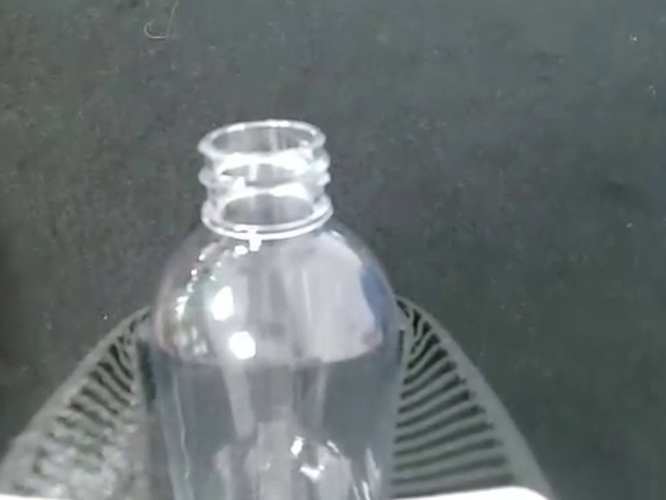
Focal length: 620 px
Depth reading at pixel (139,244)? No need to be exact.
Around 22 cm
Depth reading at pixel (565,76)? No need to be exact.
Around 25 cm
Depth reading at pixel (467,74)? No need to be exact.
Around 25 cm
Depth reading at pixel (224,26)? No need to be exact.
Around 26 cm
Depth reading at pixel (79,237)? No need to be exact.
Around 22 cm
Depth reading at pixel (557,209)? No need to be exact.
Around 23 cm
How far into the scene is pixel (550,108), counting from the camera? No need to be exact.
Around 25 cm
